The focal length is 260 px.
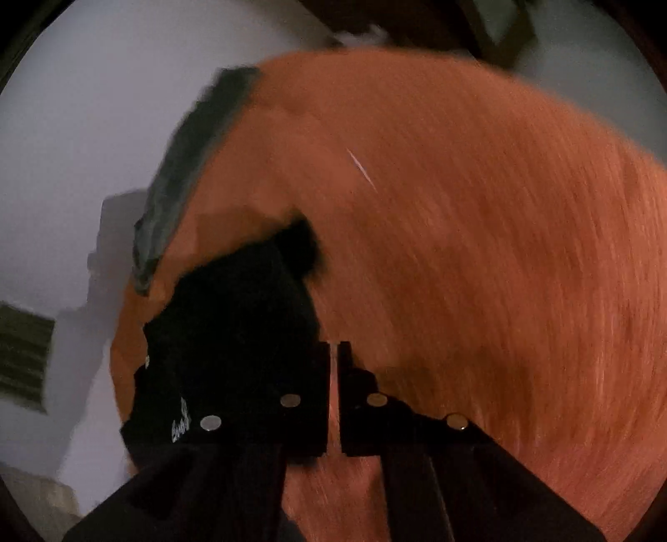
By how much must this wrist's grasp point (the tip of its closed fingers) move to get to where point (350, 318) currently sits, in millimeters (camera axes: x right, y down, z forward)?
(10, -14, 23)

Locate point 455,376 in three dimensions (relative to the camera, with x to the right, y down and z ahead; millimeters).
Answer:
(60, 47, 109)

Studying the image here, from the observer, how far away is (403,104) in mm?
158

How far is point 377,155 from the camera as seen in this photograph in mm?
164

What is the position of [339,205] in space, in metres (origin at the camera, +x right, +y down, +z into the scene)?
(0.005, -0.054, 0.175)

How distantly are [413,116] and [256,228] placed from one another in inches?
6.61

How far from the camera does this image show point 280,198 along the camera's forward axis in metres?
0.218

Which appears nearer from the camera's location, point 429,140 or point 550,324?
point 550,324

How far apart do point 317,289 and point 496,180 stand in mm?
131

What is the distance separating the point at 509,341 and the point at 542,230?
5.7 centimetres

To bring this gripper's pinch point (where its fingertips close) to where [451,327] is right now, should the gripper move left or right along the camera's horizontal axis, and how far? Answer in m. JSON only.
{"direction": "right", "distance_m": 0.058}

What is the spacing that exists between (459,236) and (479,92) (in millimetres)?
114

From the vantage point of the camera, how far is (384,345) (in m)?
0.136

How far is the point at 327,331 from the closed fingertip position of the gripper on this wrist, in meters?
0.032

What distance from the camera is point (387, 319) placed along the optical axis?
13.8 centimetres

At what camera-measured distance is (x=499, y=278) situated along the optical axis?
0.105m

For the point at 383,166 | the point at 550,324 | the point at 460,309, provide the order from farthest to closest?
the point at 383,166 > the point at 460,309 > the point at 550,324

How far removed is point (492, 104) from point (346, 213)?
0.431ft

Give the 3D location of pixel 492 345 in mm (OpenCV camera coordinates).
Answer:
(76, 30, 102)

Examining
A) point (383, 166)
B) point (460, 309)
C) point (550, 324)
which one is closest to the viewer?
point (550, 324)

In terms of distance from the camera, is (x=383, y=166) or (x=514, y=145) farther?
(x=383, y=166)

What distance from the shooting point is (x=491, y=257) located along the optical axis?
109 mm

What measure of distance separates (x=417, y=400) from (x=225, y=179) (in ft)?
1.104

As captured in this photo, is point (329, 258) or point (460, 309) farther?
point (329, 258)

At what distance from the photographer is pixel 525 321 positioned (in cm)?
9.3

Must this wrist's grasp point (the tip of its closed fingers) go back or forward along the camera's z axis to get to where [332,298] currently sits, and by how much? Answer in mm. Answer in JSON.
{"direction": "forward", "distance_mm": 34}

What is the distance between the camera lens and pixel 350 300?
155 millimetres
